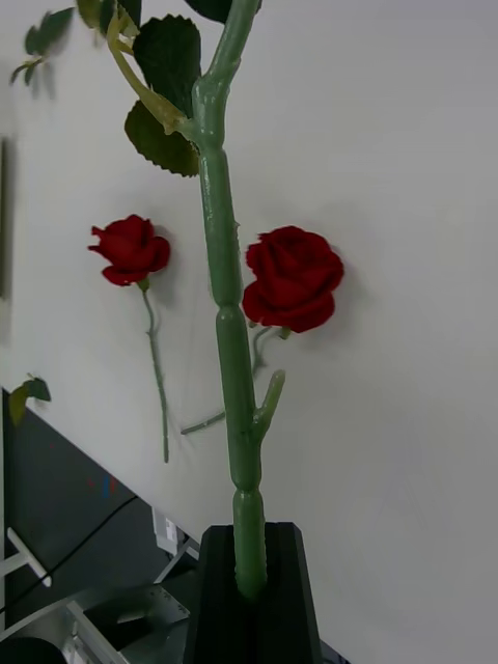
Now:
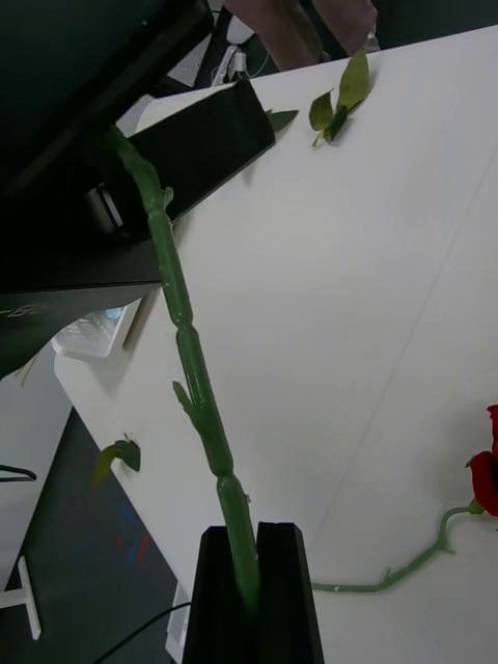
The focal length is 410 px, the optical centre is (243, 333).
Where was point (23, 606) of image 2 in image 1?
[26, 565]
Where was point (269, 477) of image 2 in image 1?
[143, 362]
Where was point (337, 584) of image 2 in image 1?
[206, 420]
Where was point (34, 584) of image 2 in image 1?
[30, 545]
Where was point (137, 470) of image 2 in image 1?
[49, 400]
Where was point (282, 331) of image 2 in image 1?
hidden
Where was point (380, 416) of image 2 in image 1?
[202, 283]
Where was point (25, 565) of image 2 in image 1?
[15, 534]
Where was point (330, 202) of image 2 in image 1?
[123, 104]
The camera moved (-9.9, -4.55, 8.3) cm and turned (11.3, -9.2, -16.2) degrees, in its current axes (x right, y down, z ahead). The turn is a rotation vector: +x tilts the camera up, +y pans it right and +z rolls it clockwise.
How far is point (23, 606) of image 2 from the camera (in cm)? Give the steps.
In image 1: (26, 565)
Lens distortion: small
Without the rotation = (26, 565) rotated by (-11.3, 9.2, 16.2) degrees = (16, 591)
Parallax in y = 591 - 606 = -15 px
Pixels from centre = 591 - 333 = 258 px
Depth = (focal length * move down - pixels from centre * move ahead) / parallax = (410 * (-4.55) - 258 * 8.3) / (-15) = (-1865.5 - 2141.4) / (-15) = -4006.9 / (-15) = 267.1 cm
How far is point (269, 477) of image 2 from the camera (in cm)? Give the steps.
In image 1: (143, 362)
Lens distortion: small
Without the rotation = (143, 362) rotated by (-11.3, 9.2, 16.2) degrees = (193, 422)
Parallax in x = 193 - 269 = -76 px
Pixels from centre = 193 - 243 = -50 px
Depth = (focal length * move right - pixels from centre * move ahead) / parallax = (410 * (-9.9) - (-50) * 8.3) / (-76) = (-4059 - (-415)) / (-76) = -3644 / (-76) = 47.9 cm
